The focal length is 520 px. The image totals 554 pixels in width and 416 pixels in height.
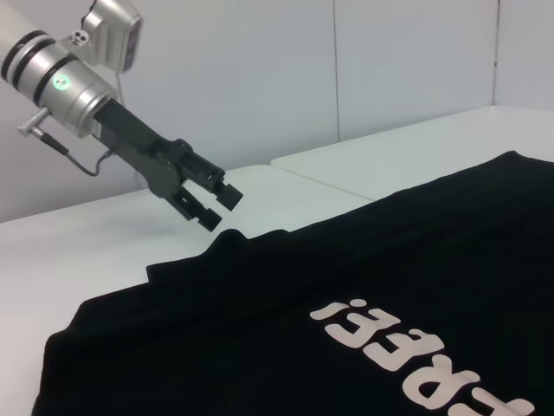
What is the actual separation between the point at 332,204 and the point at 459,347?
332 mm

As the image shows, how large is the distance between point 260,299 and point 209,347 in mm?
73

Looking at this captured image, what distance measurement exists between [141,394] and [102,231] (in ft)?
1.161

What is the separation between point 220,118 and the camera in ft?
2.966

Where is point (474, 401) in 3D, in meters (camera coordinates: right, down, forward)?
(0.113, 0.113, 0.312)

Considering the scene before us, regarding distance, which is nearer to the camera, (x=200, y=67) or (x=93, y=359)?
(x=93, y=359)

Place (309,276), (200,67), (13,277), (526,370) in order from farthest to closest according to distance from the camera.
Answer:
1. (200,67)
2. (13,277)
3. (309,276)
4. (526,370)

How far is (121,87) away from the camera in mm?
820

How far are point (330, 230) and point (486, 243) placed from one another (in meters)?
0.159

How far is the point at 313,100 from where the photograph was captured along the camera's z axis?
0.978m

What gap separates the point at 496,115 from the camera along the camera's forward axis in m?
1.083

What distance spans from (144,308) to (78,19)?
512 millimetres

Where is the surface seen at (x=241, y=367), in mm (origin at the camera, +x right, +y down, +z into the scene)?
(-29, 110, 367)

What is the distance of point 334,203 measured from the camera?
0.675 m

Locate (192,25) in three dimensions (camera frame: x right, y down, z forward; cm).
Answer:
(-14.4, -29.3, 84.3)

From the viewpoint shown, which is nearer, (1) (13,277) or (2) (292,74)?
(1) (13,277)

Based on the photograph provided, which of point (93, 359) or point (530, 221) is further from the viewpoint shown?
point (530, 221)

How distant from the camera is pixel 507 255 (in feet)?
1.623

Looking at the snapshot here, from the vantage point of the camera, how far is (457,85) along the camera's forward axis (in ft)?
3.686

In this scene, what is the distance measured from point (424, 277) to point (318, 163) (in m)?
0.427

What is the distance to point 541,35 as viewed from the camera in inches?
40.99

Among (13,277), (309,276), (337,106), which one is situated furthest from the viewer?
(337,106)

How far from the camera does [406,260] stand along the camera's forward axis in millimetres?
499
